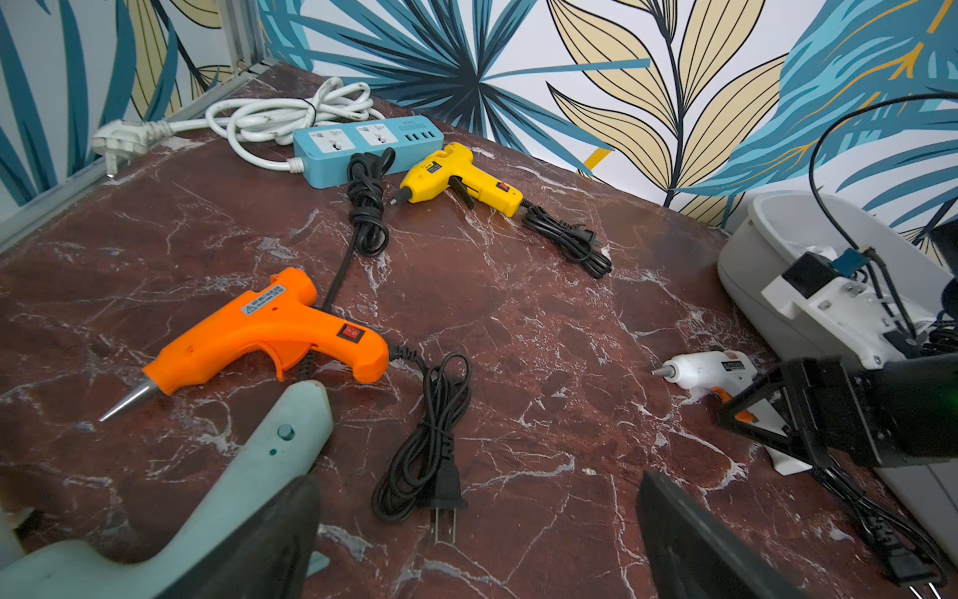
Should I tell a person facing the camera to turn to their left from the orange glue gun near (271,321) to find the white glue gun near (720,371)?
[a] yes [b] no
[a] yes
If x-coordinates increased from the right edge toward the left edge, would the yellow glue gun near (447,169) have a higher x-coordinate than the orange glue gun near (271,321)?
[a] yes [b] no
[b] no
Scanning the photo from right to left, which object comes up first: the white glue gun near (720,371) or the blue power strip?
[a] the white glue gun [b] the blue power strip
[a] the white glue gun
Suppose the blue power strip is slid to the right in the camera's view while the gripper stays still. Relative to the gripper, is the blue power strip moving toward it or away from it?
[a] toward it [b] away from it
[a] toward it
